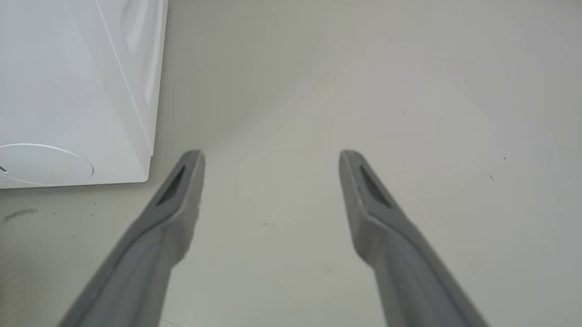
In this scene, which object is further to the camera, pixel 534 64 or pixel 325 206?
pixel 534 64

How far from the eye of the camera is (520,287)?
1.618 ft

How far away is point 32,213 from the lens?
0.443m

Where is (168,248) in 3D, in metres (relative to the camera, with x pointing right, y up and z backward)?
(-0.029, -0.020, -0.080)

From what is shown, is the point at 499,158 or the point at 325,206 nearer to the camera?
the point at 325,206

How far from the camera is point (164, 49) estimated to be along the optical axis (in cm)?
63.7

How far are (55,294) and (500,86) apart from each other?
82.9 centimetres

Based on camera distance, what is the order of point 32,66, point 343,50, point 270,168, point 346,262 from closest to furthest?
point 32,66, point 346,262, point 270,168, point 343,50

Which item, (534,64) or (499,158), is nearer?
(499,158)

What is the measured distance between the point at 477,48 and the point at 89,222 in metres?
0.815

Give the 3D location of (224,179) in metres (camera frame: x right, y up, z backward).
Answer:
(-0.102, -0.023, -0.515)

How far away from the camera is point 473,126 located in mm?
636

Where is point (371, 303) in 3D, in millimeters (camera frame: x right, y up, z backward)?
(101, -177, -454)

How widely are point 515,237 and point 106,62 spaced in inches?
23.23

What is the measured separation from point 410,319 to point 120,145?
1.256ft

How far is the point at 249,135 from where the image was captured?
562 mm

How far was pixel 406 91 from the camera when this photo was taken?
0.661 m

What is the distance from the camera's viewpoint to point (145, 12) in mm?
462

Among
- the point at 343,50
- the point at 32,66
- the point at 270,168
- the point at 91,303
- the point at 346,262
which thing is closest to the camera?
the point at 91,303

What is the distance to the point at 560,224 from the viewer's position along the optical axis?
55.4 centimetres

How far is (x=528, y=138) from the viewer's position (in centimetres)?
63.9

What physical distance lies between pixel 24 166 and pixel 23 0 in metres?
0.253

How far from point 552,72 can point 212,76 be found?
717 millimetres
